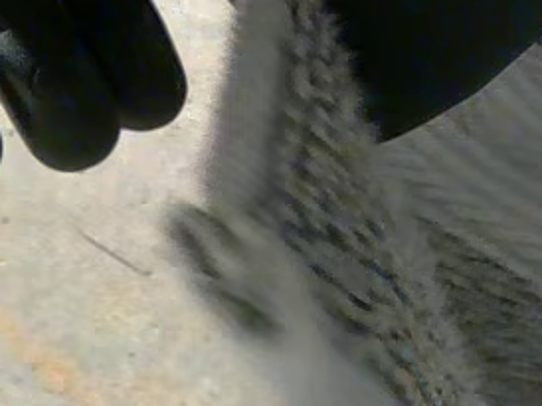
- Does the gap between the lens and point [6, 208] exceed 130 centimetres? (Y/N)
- N
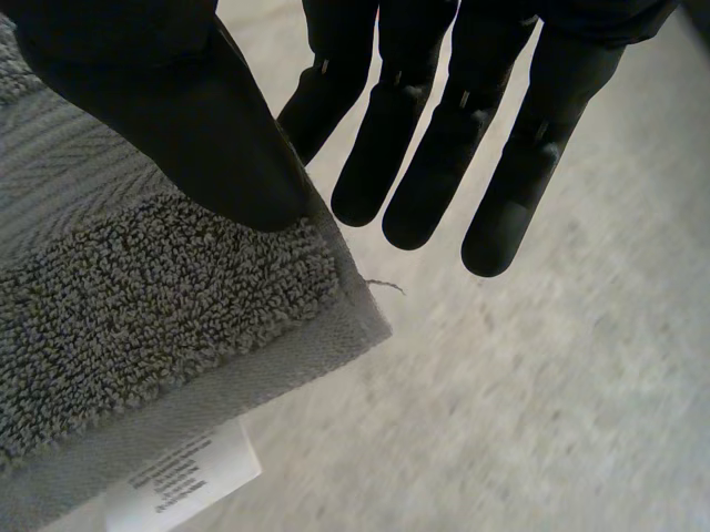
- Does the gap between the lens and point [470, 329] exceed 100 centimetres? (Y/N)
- N
